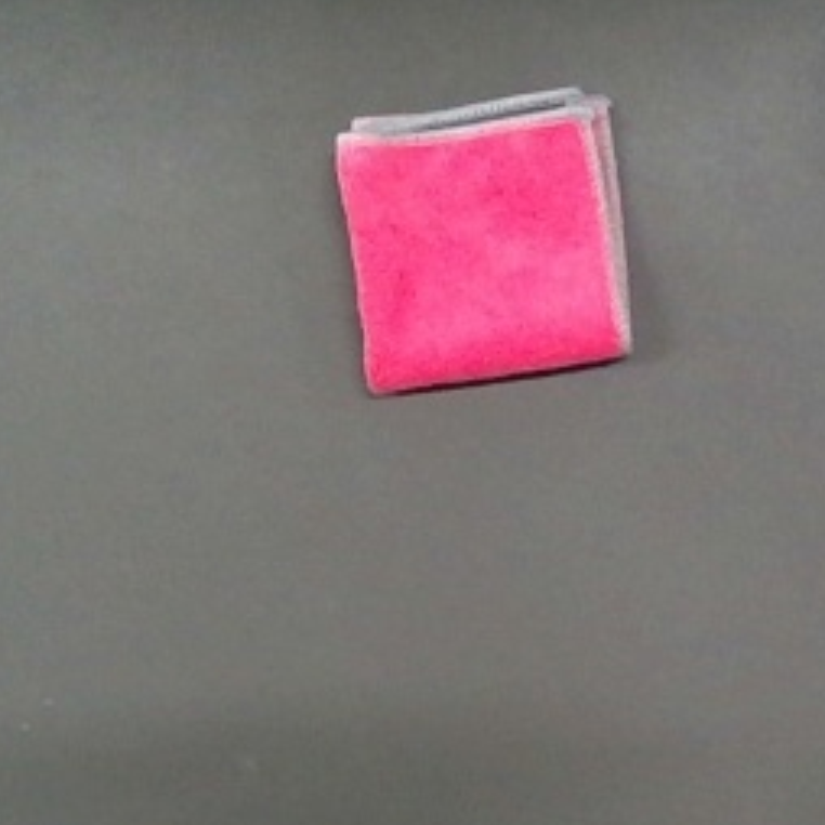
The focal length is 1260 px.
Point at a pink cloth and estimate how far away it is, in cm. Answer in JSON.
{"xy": [488, 203], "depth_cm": 56.2}
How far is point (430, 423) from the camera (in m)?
0.59
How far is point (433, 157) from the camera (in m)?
0.56
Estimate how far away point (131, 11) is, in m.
0.57
